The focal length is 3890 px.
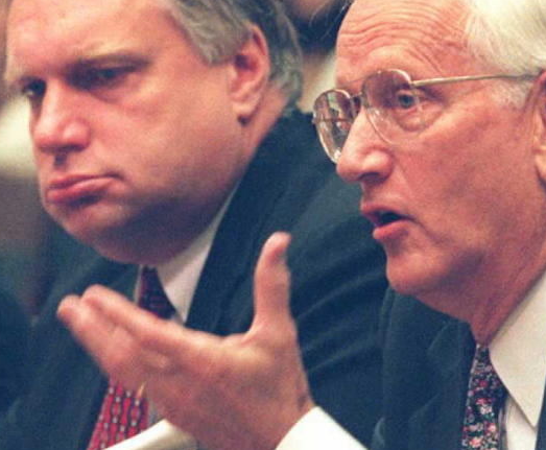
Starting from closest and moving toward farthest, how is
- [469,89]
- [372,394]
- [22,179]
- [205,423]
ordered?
1. [205,423]
2. [469,89]
3. [372,394]
4. [22,179]

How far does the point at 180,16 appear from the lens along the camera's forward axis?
230 inches

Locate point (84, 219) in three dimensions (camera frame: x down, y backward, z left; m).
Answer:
(-0.01, -5.71, 0.28)

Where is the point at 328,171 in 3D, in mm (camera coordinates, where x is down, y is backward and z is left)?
(-80, -5830, -83)

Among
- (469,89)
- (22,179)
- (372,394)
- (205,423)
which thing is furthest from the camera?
(22,179)

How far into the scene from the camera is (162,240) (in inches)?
231

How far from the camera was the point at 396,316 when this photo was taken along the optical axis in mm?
5085

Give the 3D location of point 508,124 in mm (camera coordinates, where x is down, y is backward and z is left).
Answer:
(-117, -4535, -275)

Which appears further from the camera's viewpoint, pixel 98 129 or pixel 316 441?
pixel 98 129

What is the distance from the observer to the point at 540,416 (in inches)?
174

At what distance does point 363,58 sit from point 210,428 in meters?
1.08

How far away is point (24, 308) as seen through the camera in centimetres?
737

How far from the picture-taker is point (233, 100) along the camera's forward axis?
19.4ft

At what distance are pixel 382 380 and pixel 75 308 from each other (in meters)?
1.56

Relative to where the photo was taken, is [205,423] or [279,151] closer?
[205,423]

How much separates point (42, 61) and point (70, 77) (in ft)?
0.17

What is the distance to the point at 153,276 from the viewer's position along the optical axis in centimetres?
605

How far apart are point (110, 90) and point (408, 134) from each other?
1.26 meters

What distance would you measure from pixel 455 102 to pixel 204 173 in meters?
1.29

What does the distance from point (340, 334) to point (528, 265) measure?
32.5 inches

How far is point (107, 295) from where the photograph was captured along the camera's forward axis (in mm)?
3643

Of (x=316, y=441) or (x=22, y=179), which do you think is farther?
(x=22, y=179)

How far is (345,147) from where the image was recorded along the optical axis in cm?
468
